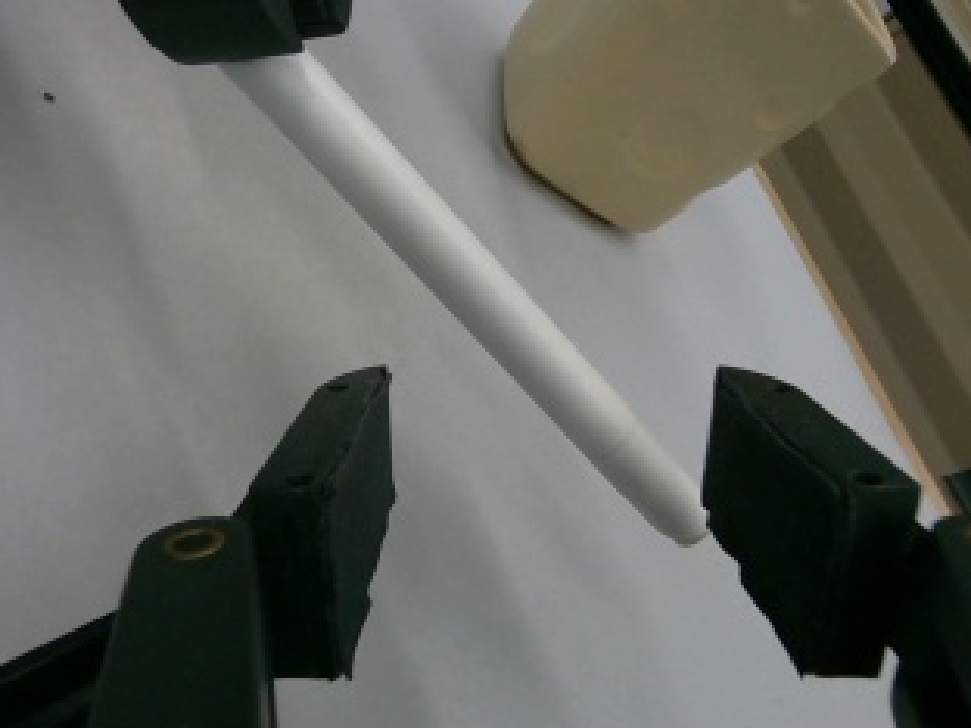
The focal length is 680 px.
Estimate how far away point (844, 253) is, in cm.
133.8
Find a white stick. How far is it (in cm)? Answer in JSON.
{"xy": [287, 85], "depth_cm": 10.5}
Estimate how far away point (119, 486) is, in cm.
12.1
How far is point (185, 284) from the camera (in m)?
0.145
